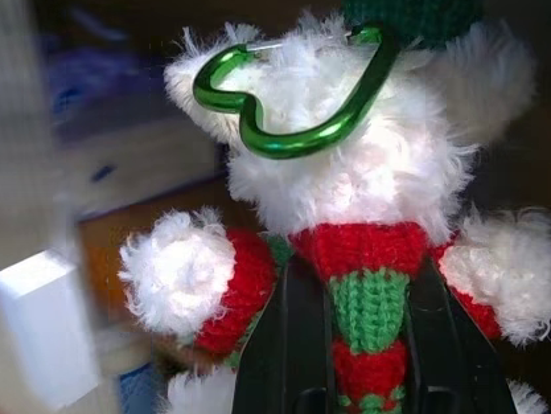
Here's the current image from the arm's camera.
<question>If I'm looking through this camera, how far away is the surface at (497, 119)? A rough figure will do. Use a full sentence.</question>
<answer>Seen from the camera, the surface at (497, 119) lies at a depth of 0.10 m.</answer>
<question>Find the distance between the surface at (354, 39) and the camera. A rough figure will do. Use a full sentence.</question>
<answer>The distance from the camera to the surface at (354, 39) is 0.09 m.</answer>
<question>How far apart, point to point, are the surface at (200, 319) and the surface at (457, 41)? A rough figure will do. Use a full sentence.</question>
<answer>The distance from the surface at (200, 319) to the surface at (457, 41) is 0.07 m.</answer>
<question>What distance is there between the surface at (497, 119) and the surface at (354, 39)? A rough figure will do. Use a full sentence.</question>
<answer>As the crow flies, the surface at (497, 119) to the surface at (354, 39) is 0.03 m.</answer>
